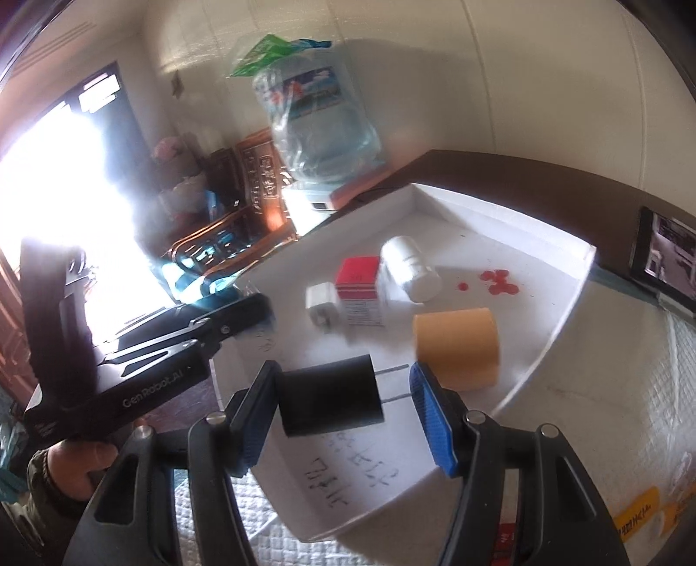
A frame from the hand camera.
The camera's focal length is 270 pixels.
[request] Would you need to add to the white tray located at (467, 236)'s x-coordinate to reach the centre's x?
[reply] no
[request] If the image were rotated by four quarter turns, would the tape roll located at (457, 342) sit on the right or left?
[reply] right
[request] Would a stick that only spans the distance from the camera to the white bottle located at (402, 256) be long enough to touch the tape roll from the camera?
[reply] yes
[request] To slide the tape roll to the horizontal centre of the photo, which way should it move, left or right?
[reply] left
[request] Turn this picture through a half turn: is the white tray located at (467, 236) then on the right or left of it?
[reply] left
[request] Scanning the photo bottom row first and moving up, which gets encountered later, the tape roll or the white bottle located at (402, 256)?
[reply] the white bottle
